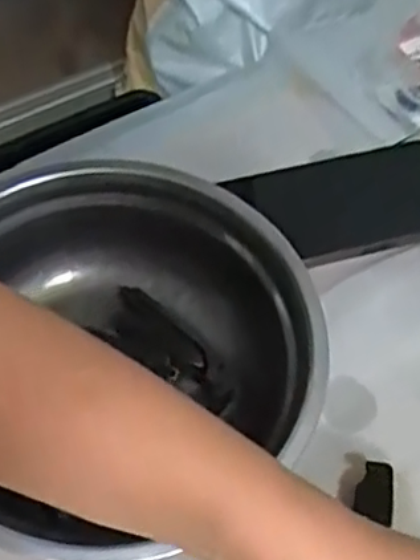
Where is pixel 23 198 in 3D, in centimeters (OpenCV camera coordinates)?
(-9.8, -4.2, 40.1)

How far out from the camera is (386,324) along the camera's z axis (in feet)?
1.450

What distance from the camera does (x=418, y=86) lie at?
56.4 centimetres

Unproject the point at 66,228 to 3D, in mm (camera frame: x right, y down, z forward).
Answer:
(-78, -27, 417)

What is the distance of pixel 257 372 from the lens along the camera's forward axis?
1.271 feet

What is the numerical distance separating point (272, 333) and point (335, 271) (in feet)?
0.297

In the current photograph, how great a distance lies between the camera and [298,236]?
53.0cm

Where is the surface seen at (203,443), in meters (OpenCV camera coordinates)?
(-0.002, 0.054, 0.244)

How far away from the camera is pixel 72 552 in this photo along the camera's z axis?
0.983ft

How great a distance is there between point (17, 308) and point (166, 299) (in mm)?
184

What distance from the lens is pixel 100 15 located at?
1.314m

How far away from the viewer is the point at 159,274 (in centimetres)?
42.9

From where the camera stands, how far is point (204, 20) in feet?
3.587

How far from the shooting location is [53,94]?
1.306 meters

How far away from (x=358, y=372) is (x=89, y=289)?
155 mm
